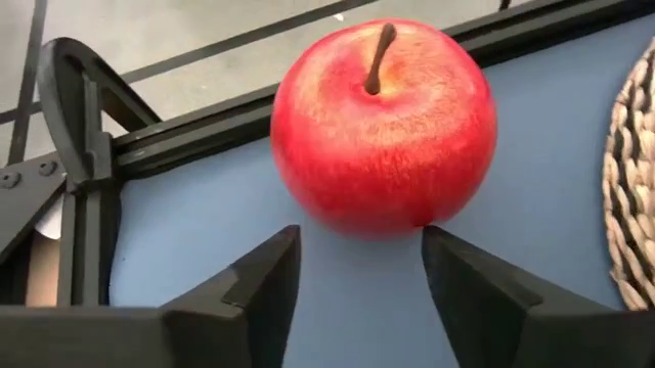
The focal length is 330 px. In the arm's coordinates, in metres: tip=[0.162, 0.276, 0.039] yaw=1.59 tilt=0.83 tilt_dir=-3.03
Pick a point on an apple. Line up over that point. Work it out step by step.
Apple: pixel (383, 119)
Where the gripper would land: (361, 244)
Gap right in the picture ~ 0.008 m
Gap up in the picture ~ 0.027 m
Picture right, in the arm's axes = (cos(yaw), sin(yaw)) = (cos(1.59), sin(1.59)) = (-0.019, 1.000)
Picture up, in the arm's axes = (-sin(yaw), cos(yaw)) = (-1.000, -0.019)
Move = gap right * picture right + gap up * picture up = 0.008 * (-0.019, 1.000) + 0.027 * (-1.000, -0.019) = (-0.027, 0.007) m
Goal = tip + move = (0.162, 0.276) + (-0.027, 0.007) = (0.135, 0.283) m
Distance to move = sqrt((-0.027)**2 + 0.007**2) = 0.028 m
Already lined up (within 0.02 m)? 0.028 >= 0.02, so no
